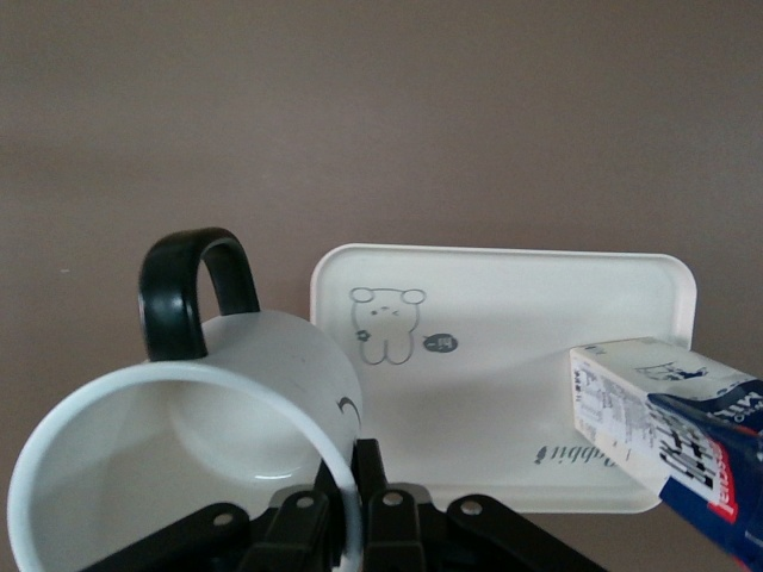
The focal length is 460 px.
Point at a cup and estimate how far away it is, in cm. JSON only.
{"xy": [229, 370], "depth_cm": 12.3}
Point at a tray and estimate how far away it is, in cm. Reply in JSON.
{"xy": [457, 336], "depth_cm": 37.3}
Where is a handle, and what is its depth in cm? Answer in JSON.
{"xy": [168, 297], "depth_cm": 12.4}
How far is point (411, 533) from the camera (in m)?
0.10
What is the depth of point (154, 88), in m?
0.35
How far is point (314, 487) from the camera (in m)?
0.13
